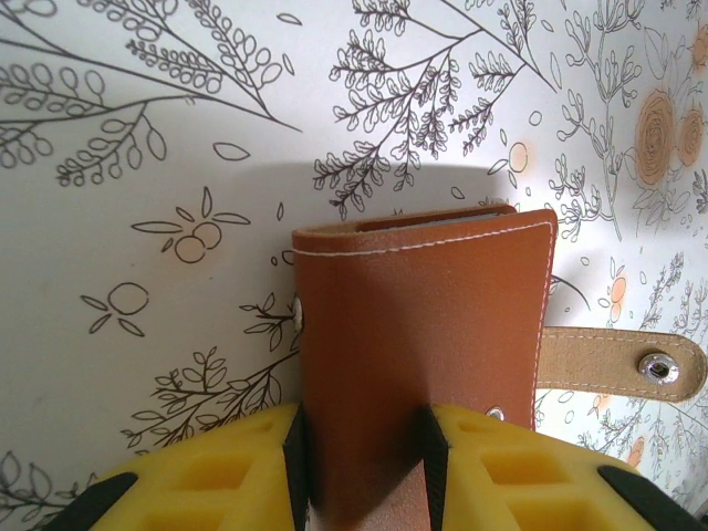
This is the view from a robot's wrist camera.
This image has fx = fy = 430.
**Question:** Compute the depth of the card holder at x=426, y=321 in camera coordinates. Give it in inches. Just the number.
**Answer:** 3.5

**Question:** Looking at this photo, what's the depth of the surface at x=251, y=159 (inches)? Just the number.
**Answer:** 3.1

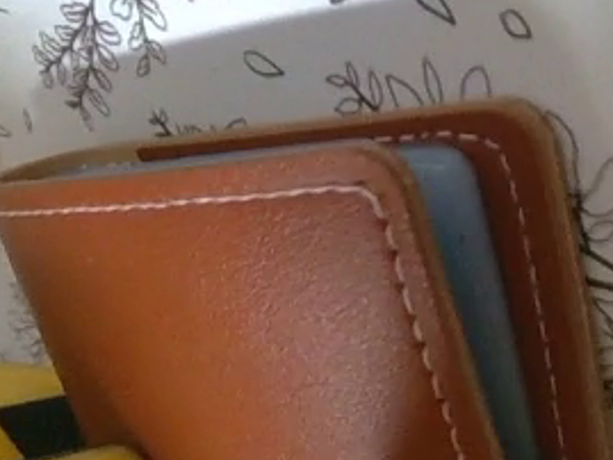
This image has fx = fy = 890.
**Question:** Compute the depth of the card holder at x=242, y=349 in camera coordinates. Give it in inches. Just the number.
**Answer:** 3.8

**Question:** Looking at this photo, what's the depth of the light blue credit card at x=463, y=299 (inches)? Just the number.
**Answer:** 3.2

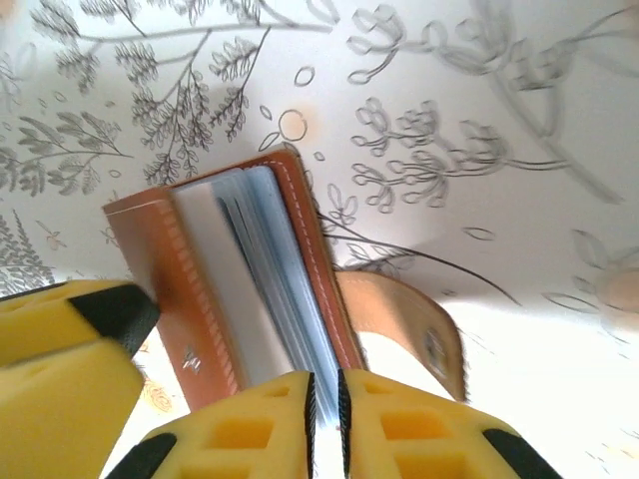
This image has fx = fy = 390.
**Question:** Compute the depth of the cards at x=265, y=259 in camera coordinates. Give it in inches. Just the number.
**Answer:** 4.7

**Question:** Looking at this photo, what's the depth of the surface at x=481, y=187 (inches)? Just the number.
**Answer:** 3.7

